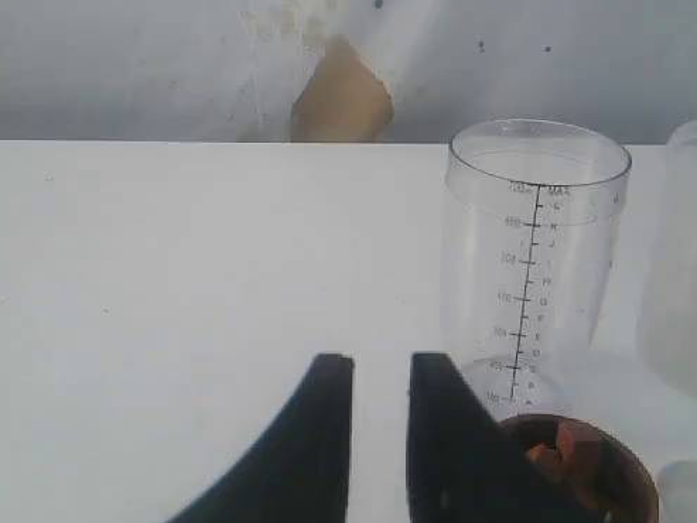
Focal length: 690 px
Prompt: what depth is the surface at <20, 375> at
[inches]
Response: The depth is 16.6in.

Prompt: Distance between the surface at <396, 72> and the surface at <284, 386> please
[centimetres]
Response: 43.5cm or so.

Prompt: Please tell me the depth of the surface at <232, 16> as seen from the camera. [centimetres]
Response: About 71.1cm from the camera.

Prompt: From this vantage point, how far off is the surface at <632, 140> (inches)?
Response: Close to 30.5in.

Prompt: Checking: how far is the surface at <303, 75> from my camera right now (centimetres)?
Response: 74.1cm from the camera.

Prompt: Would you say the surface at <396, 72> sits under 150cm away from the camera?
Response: Yes.

